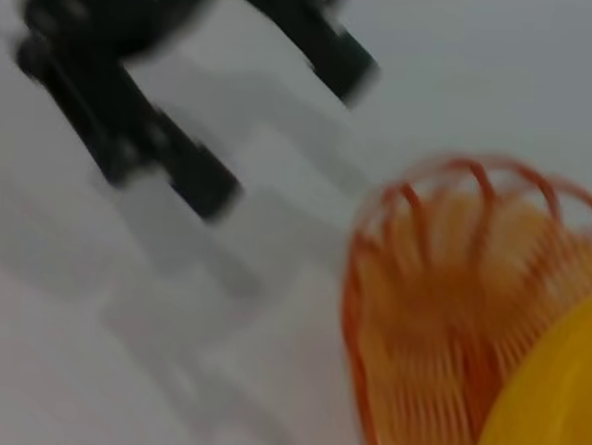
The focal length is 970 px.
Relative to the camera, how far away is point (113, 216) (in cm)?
36.0

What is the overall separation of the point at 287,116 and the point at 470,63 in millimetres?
96

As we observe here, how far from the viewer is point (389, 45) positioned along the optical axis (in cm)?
44.0

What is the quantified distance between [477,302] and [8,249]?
166mm

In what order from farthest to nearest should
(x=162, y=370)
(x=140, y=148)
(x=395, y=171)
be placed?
(x=395, y=171)
(x=162, y=370)
(x=140, y=148)

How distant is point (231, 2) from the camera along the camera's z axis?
0.439 meters

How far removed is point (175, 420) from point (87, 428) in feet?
0.090

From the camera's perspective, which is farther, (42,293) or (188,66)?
(188,66)

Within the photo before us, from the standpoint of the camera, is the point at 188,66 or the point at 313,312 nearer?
the point at 313,312

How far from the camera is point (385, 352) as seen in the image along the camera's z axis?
1.088ft

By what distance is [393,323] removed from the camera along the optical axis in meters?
0.335

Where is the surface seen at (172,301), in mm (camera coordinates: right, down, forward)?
(-43, 28, 343)

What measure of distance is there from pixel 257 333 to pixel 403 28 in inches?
7.06

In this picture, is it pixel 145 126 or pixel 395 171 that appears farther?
pixel 395 171

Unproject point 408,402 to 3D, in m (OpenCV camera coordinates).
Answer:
(0.038, 0.060, 0.326)

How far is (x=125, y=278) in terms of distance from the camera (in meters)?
0.346

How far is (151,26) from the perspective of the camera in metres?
0.252

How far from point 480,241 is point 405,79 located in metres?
0.108

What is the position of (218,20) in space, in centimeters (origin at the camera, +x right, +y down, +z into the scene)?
(-3.4, -8.9, 43.1)

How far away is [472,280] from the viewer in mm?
349

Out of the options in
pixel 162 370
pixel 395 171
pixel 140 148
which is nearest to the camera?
pixel 140 148

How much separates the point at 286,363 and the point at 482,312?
73 mm

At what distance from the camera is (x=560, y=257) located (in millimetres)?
348
